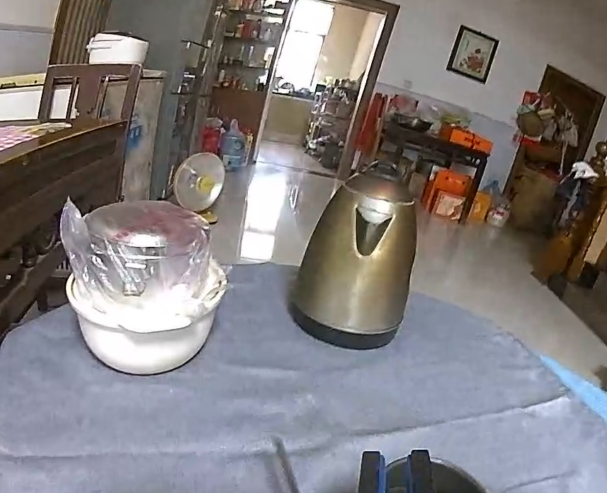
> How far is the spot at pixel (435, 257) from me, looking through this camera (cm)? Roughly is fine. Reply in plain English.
The z-distance from the camera to the spot at pixel (435, 257) is 304 cm.
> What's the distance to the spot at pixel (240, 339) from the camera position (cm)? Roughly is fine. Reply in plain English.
The camera sees the spot at pixel (240, 339) at a depth of 60 cm.
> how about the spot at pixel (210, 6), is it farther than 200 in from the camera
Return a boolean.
false
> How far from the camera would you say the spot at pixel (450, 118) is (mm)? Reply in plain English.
The spot at pixel (450, 118) is at a depth of 4601 mm.
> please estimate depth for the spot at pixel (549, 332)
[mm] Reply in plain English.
The range from the camera to the spot at pixel (549, 332) is 2274 mm.
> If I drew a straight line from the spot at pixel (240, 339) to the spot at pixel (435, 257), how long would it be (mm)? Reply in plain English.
In the real scene, the spot at pixel (240, 339) and the spot at pixel (435, 257) are separated by 2643 mm, point to point.
